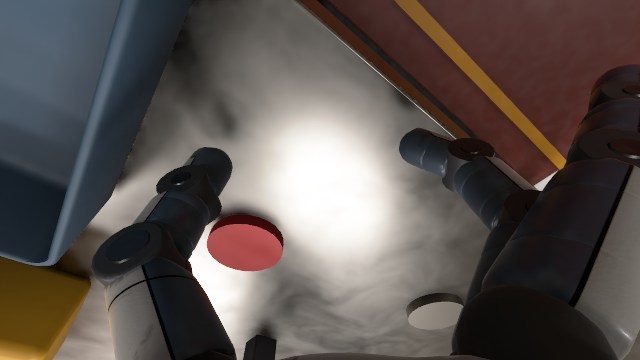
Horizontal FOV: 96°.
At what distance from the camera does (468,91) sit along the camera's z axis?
100.3 cm

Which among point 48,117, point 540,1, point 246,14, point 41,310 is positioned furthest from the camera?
point 540,1

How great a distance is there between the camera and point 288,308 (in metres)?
0.26

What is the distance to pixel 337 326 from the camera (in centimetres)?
28.0

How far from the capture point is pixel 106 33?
0.372 ft

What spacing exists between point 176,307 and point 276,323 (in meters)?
0.23

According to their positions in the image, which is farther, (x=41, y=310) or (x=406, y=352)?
(x=406, y=352)

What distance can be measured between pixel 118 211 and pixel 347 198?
14.3 centimetres

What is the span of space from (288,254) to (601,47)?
125.2 cm

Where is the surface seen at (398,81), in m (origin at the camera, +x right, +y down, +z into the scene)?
(0.039, -0.049, 0.143)

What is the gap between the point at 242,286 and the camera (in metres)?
0.23

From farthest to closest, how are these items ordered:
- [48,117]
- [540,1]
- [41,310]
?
[540,1]
[41,310]
[48,117]

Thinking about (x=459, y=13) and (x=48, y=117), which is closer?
(x=48, y=117)

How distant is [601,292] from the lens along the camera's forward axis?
0.04 meters

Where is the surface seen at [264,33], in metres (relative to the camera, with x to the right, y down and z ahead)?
(-0.023, -0.060, 0.118)

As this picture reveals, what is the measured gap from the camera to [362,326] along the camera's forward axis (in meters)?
0.28

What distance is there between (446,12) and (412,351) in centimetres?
91.0

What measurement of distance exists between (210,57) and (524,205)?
128 mm

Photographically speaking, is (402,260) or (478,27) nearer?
(402,260)

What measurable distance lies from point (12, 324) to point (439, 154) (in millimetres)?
267

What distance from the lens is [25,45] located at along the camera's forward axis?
11.6cm

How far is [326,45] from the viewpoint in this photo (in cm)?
12.1

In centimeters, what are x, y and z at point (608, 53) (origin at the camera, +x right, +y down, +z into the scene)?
(92.8, -40.7, 92.9)
